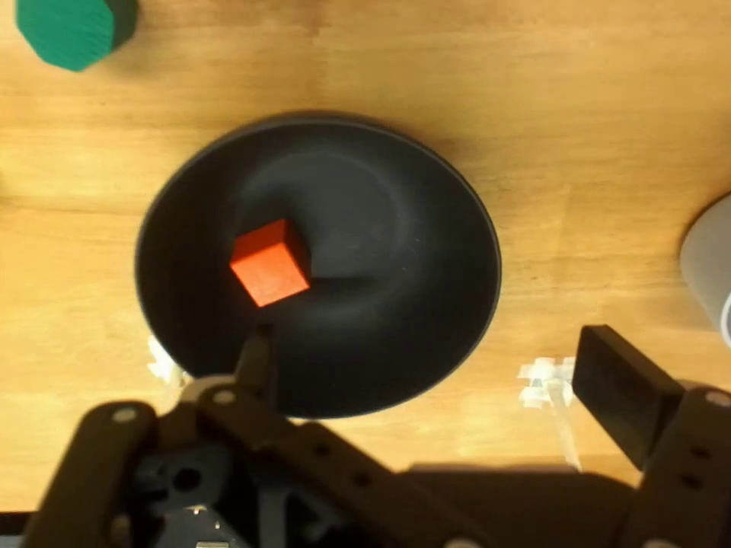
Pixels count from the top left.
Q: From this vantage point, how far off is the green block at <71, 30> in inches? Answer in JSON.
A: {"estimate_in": 8.4}
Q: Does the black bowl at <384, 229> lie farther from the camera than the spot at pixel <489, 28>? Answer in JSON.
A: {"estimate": true}
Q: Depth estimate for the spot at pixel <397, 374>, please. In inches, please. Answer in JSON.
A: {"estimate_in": 12.0}
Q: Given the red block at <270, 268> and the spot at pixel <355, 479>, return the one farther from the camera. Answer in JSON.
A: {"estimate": "red block at <270, 268>"}
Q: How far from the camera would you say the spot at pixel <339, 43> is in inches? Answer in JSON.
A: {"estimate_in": 10.2}
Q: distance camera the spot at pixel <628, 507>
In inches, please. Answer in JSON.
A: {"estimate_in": 3.2}
